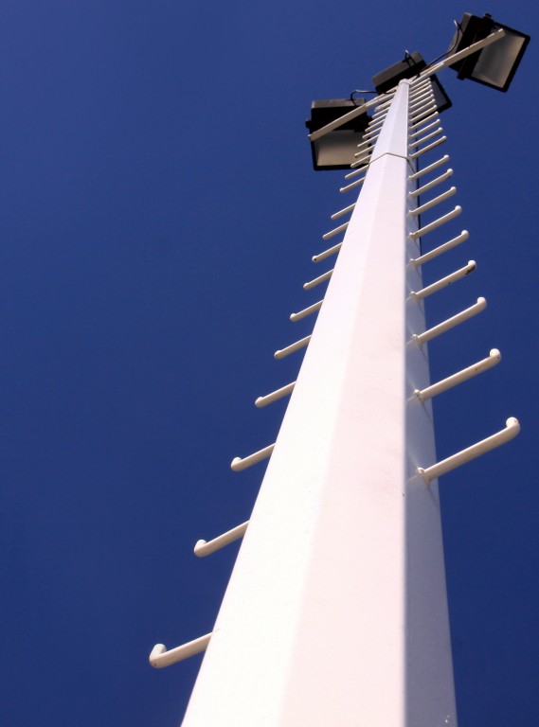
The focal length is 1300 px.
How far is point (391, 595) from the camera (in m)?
1.545
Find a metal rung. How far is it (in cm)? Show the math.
Location: (472, 452)
Opposite edges: (422, 478), (519, 426)
Size in pixels = sqrt((519 - 422)^2 + (478 - 426)^2) = 110 px
Actual size ≈ 16.0 cm
Depth = focal length * actual size / size in pixels = 1300 * 16.0 / 110 = 189.1 cm
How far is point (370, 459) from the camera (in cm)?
177.8
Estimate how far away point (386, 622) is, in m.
1.507
